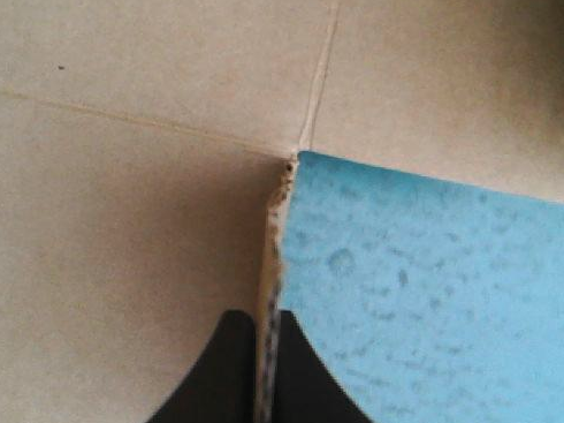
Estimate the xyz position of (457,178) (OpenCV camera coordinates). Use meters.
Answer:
(0.062, -0.012, 0.205)

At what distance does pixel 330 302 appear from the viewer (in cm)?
19.7

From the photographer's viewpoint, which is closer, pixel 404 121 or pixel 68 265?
pixel 68 265

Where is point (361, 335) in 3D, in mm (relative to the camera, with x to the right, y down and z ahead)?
(28, 43, 202)

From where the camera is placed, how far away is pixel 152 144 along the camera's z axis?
175 millimetres

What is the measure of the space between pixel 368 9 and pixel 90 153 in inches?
4.04

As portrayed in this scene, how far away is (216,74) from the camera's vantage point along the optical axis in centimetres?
17.9

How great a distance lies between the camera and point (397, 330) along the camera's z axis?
0.675 ft

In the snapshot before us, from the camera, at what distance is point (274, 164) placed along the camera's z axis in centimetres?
18.7

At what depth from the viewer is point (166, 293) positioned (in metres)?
0.183

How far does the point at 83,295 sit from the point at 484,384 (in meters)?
0.148

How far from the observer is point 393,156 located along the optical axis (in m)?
0.198

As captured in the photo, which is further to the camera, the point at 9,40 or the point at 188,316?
the point at 188,316

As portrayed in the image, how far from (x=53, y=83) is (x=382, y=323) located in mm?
134

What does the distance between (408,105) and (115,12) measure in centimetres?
10.0

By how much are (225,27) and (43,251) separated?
0.293ft

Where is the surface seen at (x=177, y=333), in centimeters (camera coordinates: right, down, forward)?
(-3.4, 4.0, 18.5)

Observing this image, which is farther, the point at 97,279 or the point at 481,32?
the point at 481,32

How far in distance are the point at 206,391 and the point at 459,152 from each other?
0.148 m

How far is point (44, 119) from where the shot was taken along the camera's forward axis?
166 mm

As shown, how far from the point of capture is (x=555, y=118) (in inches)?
8.38
